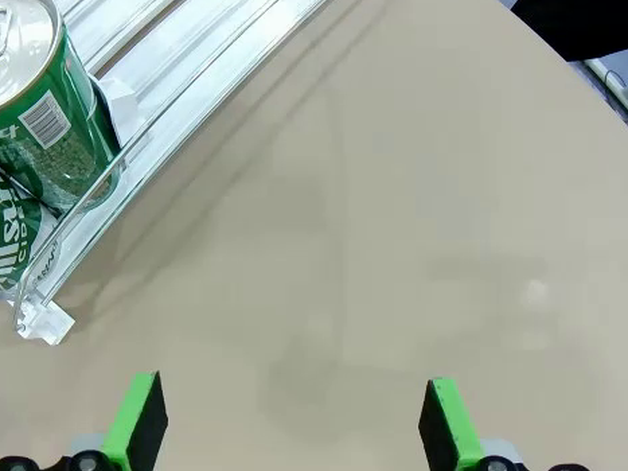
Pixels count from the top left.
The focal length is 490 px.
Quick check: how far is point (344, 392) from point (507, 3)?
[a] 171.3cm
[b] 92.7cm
a
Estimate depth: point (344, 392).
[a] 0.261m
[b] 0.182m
a
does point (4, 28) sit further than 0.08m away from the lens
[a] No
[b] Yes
b
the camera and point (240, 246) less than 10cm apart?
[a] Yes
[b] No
b
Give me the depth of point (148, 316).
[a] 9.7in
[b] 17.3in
a
